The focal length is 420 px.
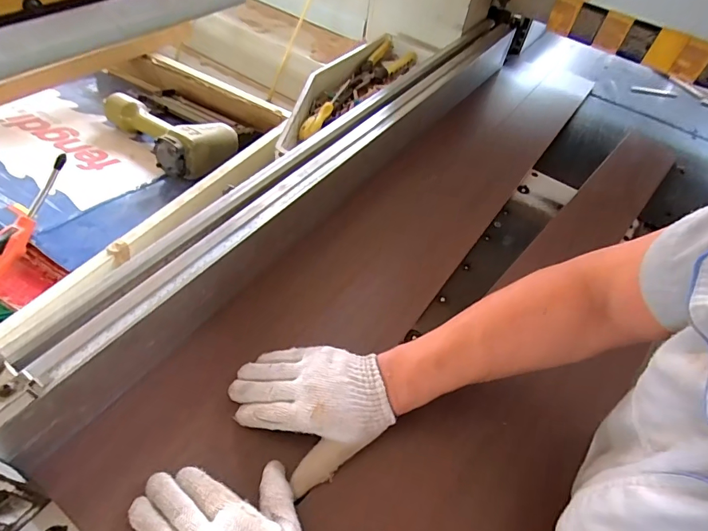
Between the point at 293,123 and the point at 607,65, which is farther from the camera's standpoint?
the point at 607,65

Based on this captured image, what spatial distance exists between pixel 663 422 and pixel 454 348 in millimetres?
172

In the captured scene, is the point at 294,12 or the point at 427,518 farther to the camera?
the point at 294,12

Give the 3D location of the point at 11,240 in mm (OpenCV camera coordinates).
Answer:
(-431, -31, 530)

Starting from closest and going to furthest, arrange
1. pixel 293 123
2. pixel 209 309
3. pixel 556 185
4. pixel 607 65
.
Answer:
pixel 209 309, pixel 293 123, pixel 556 185, pixel 607 65

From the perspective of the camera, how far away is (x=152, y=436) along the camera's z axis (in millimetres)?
445

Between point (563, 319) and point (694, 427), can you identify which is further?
point (563, 319)

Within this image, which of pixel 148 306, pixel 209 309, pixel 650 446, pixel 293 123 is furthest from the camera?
pixel 293 123

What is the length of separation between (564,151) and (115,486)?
970 millimetres

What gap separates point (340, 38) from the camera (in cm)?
116.2

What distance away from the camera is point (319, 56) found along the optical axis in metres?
1.077

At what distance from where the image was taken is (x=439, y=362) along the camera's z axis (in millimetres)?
419

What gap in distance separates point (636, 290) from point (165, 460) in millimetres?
477

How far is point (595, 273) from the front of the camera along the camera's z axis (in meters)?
0.381

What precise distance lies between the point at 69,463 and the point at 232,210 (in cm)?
31.8

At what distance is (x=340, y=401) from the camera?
0.410 metres

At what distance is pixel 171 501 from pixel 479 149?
97.7cm

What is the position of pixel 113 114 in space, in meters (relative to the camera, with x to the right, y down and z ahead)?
(-0.463, -0.290, 0.809)

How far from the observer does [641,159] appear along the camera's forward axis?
858 mm

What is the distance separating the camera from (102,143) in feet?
2.582

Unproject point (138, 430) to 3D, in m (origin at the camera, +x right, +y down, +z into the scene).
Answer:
(-0.229, 0.175, 0.447)

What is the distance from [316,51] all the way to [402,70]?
0.798ft

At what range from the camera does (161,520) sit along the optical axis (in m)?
0.365
